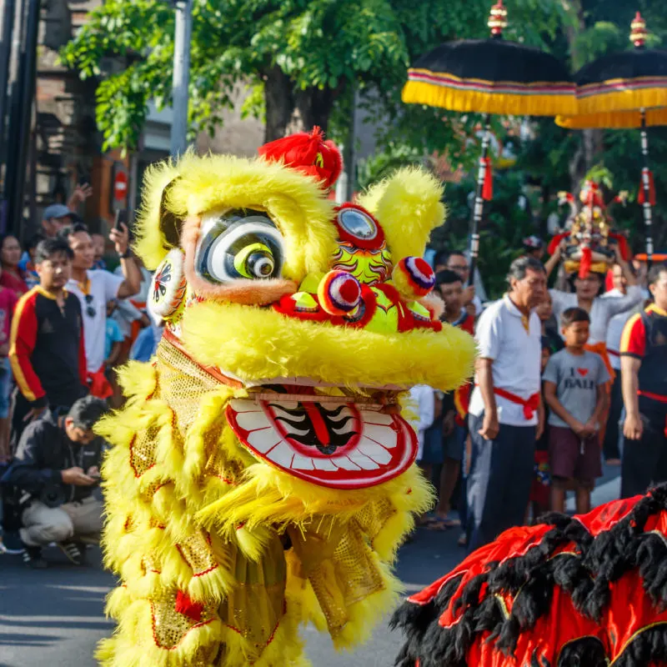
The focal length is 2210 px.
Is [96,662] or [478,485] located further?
[478,485]

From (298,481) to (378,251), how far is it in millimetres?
952

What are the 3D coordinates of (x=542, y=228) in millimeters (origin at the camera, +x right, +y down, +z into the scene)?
(3574, -1805, 37844)

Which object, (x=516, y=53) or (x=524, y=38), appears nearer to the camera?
(x=516, y=53)

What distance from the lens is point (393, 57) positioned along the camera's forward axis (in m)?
21.2

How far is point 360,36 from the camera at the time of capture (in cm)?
2086

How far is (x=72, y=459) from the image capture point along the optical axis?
11641 millimetres

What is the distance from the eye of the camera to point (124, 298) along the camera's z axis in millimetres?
15250

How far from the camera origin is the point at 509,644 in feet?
15.3

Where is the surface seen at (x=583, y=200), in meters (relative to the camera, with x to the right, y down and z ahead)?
(2.56, -1.36, 22.69)

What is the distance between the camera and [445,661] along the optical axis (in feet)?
15.9

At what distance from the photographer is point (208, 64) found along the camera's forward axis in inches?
918

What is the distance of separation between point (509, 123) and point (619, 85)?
14.9 m

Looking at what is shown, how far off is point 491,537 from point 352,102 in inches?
639

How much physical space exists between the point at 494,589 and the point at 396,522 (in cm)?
210

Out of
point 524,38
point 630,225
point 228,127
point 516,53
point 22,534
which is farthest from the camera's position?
point 228,127

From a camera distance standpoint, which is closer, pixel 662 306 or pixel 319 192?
pixel 319 192

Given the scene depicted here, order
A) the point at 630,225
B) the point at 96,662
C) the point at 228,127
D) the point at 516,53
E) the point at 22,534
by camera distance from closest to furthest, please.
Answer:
1. the point at 96,662
2. the point at 22,534
3. the point at 516,53
4. the point at 630,225
5. the point at 228,127

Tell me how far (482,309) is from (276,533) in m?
9.94

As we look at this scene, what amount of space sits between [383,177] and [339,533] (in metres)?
1.64

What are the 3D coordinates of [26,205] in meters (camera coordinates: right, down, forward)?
(-3.93, -1.64, 28.31)

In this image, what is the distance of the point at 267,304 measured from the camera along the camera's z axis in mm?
6309

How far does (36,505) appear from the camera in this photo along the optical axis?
37.1 feet
